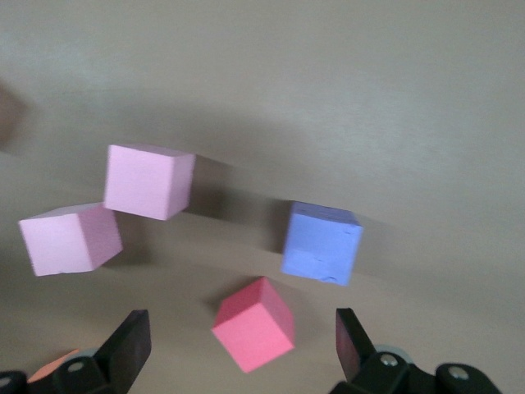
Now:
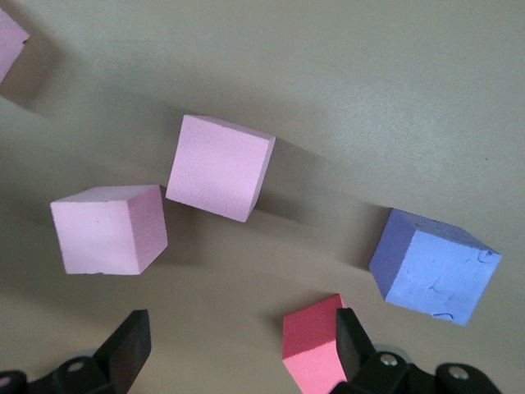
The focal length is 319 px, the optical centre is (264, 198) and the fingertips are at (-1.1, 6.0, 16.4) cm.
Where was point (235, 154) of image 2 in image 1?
[150, 170]
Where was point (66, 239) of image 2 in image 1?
[34, 248]
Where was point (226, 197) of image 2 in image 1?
[149, 202]
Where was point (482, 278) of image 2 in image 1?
[350, 246]
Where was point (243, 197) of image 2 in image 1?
[160, 201]
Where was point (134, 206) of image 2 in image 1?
[85, 217]
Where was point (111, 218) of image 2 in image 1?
[66, 228]
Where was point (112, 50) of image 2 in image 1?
[63, 100]
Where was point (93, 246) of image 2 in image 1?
[54, 251]
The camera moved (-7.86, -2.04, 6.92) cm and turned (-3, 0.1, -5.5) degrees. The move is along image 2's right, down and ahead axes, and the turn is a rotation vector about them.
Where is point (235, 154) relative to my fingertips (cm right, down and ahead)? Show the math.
Same point in image 1: (150, 170)
Lens distortion: small
With the camera's turn undone = (150, 170) rotated by (3, -0.1, 5.5) degrees = (153, 142)
Disparity in x = 153 - 235 = -82 px
Pixels from centre = 153 - 264 = -111 px
Depth = (focal length * move right - pixels from centre * move ahead) / disparity = (319 * (-7.86) - (-111) * 6.92) / (-82) = (-2507.34 - (-768.12)) / (-82) = -1739.22 / (-82) = 21.2 cm
Right of the camera = (x - centre x) * depth / focal length = (235 - 264) * 21.2 / 319 = -1.9 cm
Down from the camera = (y - centre y) * depth / focal length = (154 - 198) * 21.2 / 319 = -2.9 cm
Offset = (right, down, depth) - fingertips = (-1.9, -2.9, 21.2) - (-1.1, 6.0, 16.4) = (-0.8, -8.9, 4.8) cm
Would closing now pinch that exact spot? no
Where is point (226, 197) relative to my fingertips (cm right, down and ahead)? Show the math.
Same point in image 1: (149, 202)
Lens distortion: small
With the camera's turn undone = (149, 202) rotated by (3, -0.1, 5.5) degrees = (149, 174)
Disparity in x = 149 - 226 = -77 px
Pixels from centre = 149 - 264 = -115 px
Depth = (focal length * move right - pixels from centre * move ahead) / disparity = (319 * (-7.86) - (-115) * 6.92) / (-77) = (-2507.34 - (-795.8)) / (-77) = -1711.54 / (-77) = 22.2 cm
Right of the camera = (x - centre x) * depth / focal length = (226 - 264) * 22.2 / 319 = -2.6 cm
Down from the camera = (y - centre y) * depth / focal length = (197 - 198) * 22.2 / 319 = -0.1 cm
Offset = (right, down, depth) - fingertips = (-2.6, -0.1, 22.2) - (-1.1, 6.0, 16.4) = (-1.5, -6.1, 5.8) cm
Would closing now pinch that exact spot? no
